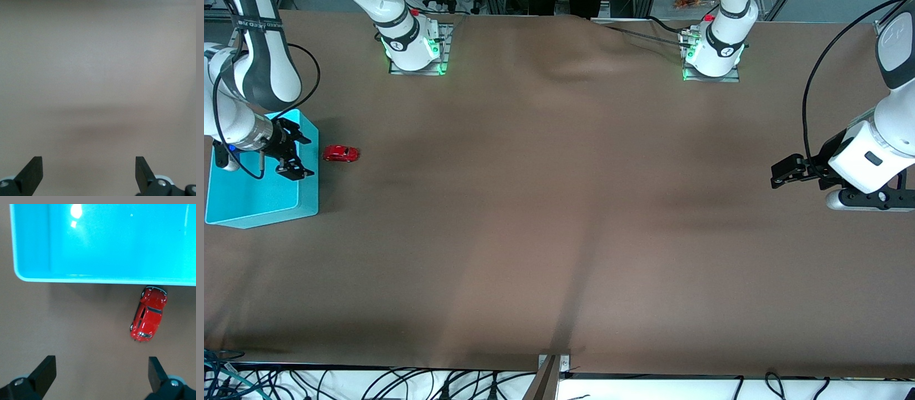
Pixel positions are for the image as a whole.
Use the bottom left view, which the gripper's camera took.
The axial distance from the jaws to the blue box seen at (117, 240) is 116 mm.
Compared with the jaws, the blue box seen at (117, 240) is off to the right.
